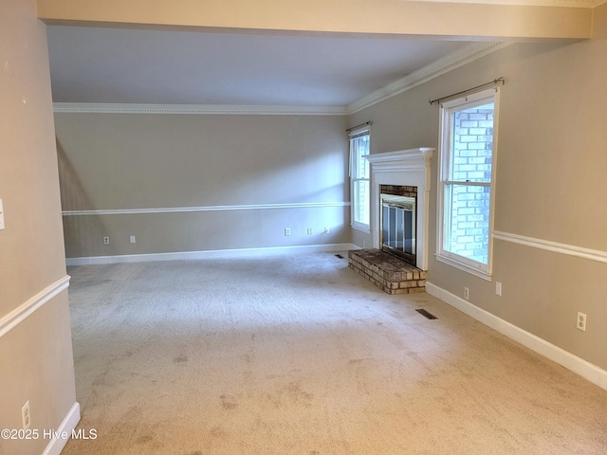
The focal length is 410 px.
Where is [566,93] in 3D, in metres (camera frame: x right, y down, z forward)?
(1.75, -0.89, 2.75)

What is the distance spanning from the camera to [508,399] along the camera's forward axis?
96.5 inches

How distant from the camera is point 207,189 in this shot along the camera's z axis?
6.86 metres

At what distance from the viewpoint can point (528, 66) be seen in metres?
3.07

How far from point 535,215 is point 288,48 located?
2.46 m

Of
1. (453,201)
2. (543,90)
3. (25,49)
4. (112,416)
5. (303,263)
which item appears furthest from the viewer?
(303,263)

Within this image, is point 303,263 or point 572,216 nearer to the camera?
point 572,216

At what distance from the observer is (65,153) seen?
636 cm

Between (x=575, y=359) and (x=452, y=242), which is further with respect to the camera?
(x=452, y=242)

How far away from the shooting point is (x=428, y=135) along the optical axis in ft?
14.7

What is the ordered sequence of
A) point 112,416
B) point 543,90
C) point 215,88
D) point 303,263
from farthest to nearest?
1. point 303,263
2. point 215,88
3. point 543,90
4. point 112,416

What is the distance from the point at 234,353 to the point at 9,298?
5.96 ft

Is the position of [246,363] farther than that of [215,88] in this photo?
No

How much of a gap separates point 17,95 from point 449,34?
89.2 inches

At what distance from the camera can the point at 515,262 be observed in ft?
10.8

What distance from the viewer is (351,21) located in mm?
2320

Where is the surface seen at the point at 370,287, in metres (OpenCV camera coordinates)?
(0.80, 0.72, 4.92)

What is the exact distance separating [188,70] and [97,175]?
3.02 m

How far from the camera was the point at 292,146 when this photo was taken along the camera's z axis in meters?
7.07

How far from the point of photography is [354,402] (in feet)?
8.05

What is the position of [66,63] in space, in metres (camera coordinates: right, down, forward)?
(-2.33, -1.61, 4.07)

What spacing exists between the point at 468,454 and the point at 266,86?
4.61 meters

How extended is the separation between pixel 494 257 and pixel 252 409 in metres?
2.38
